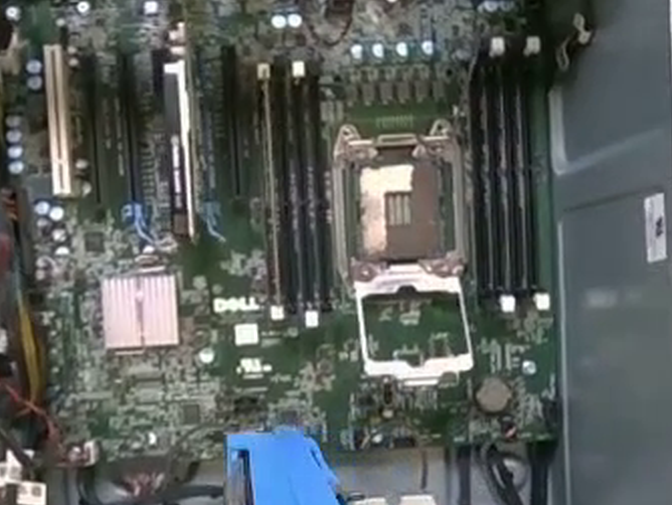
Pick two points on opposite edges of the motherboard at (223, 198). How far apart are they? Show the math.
Physical size ~ 30.8 cm
Edge pixels: (30, 209), (549, 181)
Apparent size = sqrt((549 - 30)**2 + (209 - 181)**2) = 520 px
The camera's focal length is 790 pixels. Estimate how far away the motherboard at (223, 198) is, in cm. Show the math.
Distance = focal length * physical size / apparent size = 790 * 30.8 / 520 = 46.8 cm
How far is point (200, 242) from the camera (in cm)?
47.1
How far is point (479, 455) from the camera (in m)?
0.495
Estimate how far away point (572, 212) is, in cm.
44.9
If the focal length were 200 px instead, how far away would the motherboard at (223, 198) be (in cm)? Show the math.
Distance = focal length * physical size / apparent size = 200 * 30.8 / 520 = 11.8 cm
